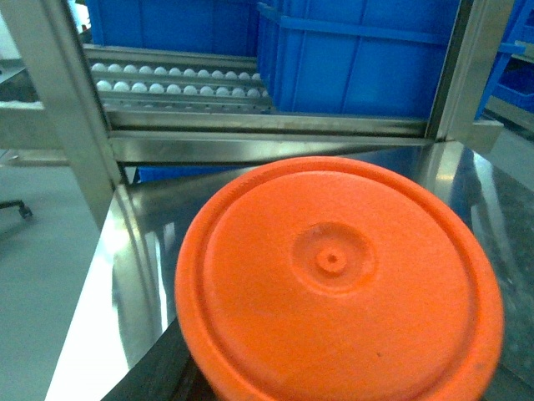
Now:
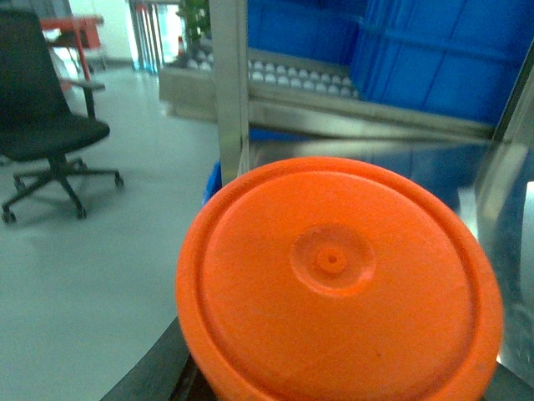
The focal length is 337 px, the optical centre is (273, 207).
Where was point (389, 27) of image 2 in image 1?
[285, 16]
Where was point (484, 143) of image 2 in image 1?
[417, 145]
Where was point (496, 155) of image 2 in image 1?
[432, 162]
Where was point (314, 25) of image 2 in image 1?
[208, 12]
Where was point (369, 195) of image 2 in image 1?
moved
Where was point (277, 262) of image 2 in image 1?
moved
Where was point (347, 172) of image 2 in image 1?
moved
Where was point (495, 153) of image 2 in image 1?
[430, 158]
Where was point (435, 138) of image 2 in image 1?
[361, 146]
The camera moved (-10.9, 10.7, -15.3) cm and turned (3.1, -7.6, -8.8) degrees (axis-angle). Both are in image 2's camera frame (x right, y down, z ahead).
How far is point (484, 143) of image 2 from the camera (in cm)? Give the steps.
Match in image 1: (417, 145)
Lens distortion: small
With the camera's turn undone = (417, 145) rotated by (-3.1, 7.6, 8.8) degrees = (479, 188)
Shift in y = 188 − 143 = 45 px
Pixels from centre = 188 − 207 = -19 px
Depth = (focal length × move down − pixels from centre × move ahead) / shift = (337 × 10.7 − (-19) × (-15.3)) / 45 = (3605.9 − 290.7) / 45 = 3315.2 / 45 = 73.7 cm
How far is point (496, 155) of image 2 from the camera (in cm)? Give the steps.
Match in image 1: (432, 162)
Lens distortion: small
With the camera's turn undone = (432, 162) rotated by (-3.1, 7.6, 8.8) degrees = (494, 208)
Shift in y = 208 − 155 = 53 px
Pixels from centre = 208 − 207 = 1 px
Depth = (focal length × move down − pixels from centre × move ahead) / shift = (337 × 10.7 − 1 × (-15.3)) / 53 = (3605.9 − (-15.3)) / 53 = 3621.2 / 53 = 68.3 cm
